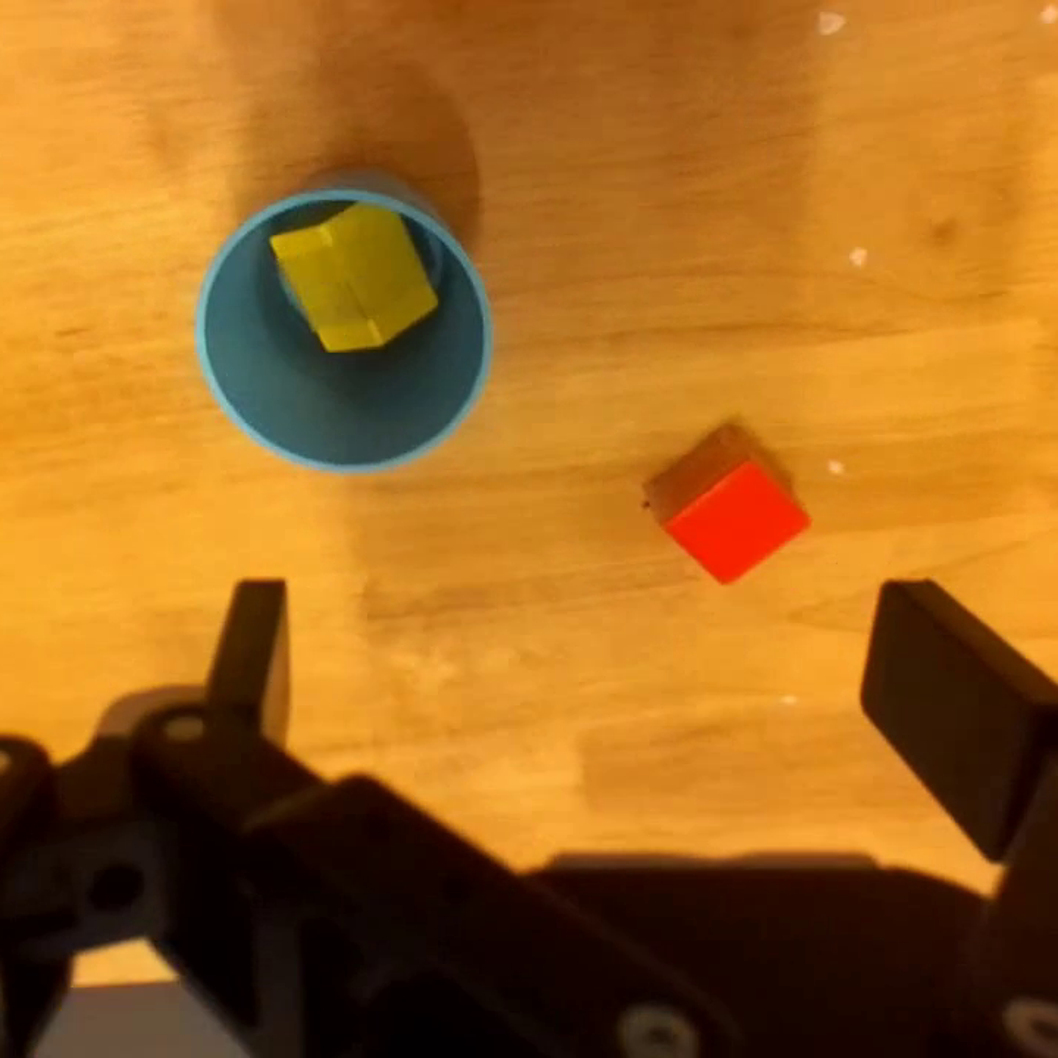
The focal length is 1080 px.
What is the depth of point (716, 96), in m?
0.33
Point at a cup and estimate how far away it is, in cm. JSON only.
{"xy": [340, 425], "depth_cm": 31.9}
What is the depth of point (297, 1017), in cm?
10.1
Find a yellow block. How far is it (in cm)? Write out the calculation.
Position in the image: (354, 281)
Opposite edges: (330, 218), (384, 344)
Span in pixels = √((384 - 330)² + (344 - 218)²) = 137 px
Physical span ≈ 3.9 cm
Depth = focal length × physical span / span in pixels = 1080 × 3.9 / 137 = 30.7 cm
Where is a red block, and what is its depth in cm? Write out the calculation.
Position in the image: (728, 509)
Opposite edges: (686, 451), (769, 556)
Span in pixels = √((769 - 686)² + (556 - 451)²) = 134 px
Physical span ≈ 4.6 cm
Depth = focal length × physical span / span in pixels = 1080 × 4.6 / 134 = 37.1 cm
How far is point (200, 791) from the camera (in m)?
0.10
